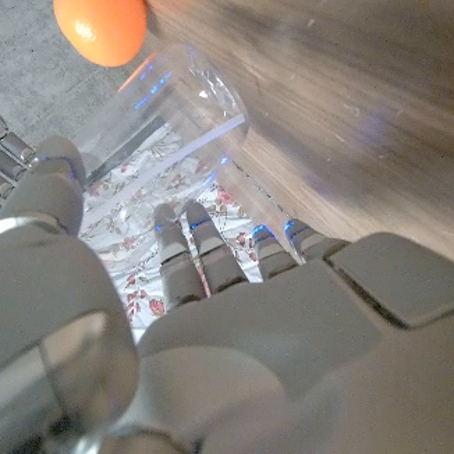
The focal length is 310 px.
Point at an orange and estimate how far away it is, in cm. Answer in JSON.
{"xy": [100, 11], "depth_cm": 25.0}
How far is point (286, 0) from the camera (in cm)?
12.0
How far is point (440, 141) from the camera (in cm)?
10.1
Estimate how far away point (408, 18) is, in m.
0.08
